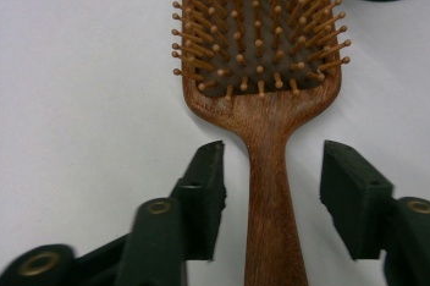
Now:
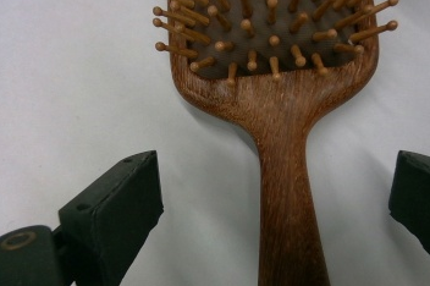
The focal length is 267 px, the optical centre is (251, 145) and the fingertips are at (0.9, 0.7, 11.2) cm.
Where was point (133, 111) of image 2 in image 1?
[150, 122]
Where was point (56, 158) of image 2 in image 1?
[85, 158]
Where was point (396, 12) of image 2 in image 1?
[358, 49]
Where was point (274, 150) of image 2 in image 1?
[260, 151]
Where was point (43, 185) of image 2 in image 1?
[73, 180]
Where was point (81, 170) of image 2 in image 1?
[105, 168]
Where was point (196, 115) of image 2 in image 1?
[200, 125]
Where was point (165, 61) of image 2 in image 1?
[178, 83]
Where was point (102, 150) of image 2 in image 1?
[123, 152]
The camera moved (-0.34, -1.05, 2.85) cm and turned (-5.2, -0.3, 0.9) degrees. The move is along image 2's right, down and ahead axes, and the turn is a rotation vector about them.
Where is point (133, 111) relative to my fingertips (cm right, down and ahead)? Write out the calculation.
In image 1: (150, 122)
Lens distortion: small
Corrected for the turn = (150, 122) rotated by (5.2, 0.3, -0.9) degrees = (150, 99)
Shift in x = 150 - 133 = 17 px
Pixels from centre = 150 - 251 = -101 px
Depth = (focal length × move right - pixels from centre × move ahead) / shift = (267 × (-0.34) - (-101) × 2.85) / 17 = (-90.78 - (-287.85)) / 17 = 197.07 / 17 = 11.6 cm
Right of the camera = (x - centre x) × depth / focal length = (133 - 251) × 11.6 / 267 = -5.1 cm
Down from the camera = (y - centre y) × depth / focal length = (111 - 145) × 11.6 / 267 = -1.5 cm
Offset = (right, down, depth) - fingertips = (-5.1, -1.5, 11.6) - (0.9, 0.7, 11.2) = (-6.0, -2.2, 0.4) cm
If I closed now, would that point be between the fingertips? no
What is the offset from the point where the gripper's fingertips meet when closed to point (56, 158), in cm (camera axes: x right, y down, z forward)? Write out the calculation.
In image 1: (85, 158)
Lens distortion: small
Corrected for the turn = (85, 158) rotated by (5.2, 0.3, -0.9) degrees = (87, 136)
Shift in x = 87 - 56 = 31 px
Pixels from centre = 87 - 251 = -164 px
Depth = (focal length × move right - pixels from centre × move ahead) / shift = (267 × (-0.34) - (-164) × 2.85) / 31 = (-90.78 - (-467.4)) / 31 = 376.62 / 31 = 12.1 cm
Right of the camera = (x - centre x) × depth / focal length = (56 - 251) × 12.1 / 267 = -8.8 cm
Down from the camera = (y - centre y) × depth / focal length = (158 - 145) × 12.1 / 267 = 0.6 cm
Offset = (right, down, depth) - fingertips = (-8.8, 0.6, 12.1) - (0.9, 0.7, 11.2) = (-9.7, -0.1, 0.9) cm
If I closed now, would that point be between the fingertips? no
